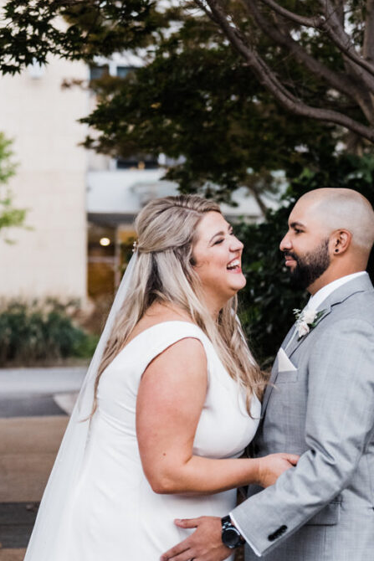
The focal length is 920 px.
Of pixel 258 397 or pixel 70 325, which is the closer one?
pixel 258 397

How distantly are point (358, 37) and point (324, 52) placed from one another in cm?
58

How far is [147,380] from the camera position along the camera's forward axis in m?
2.56

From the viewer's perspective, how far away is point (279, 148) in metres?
7.69

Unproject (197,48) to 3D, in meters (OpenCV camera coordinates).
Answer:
(0.08, -1.79, 7.25)

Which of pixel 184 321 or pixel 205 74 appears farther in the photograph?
pixel 205 74

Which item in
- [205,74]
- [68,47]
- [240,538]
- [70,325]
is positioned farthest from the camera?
[70,325]

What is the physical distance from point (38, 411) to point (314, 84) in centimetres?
750

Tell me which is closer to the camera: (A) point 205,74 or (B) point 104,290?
(A) point 205,74

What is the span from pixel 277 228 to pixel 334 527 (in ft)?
14.9

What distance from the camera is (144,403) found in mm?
2540

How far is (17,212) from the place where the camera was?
26.1 metres

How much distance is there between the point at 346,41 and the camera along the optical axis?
13.8 ft

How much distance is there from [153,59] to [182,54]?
0.87 metres

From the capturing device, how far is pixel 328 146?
6902 millimetres

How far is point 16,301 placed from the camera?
22.7 meters

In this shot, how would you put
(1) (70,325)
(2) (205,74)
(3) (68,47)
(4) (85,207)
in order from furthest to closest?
(4) (85,207) → (1) (70,325) → (2) (205,74) → (3) (68,47)

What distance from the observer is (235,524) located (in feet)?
8.18

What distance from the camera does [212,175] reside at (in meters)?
8.22

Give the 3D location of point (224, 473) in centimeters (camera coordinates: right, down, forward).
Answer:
(11, 54, 257)

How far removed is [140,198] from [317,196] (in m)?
27.1

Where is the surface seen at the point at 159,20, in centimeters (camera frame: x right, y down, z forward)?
(-21, -202, 732)

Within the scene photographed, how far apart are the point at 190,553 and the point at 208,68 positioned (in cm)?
484
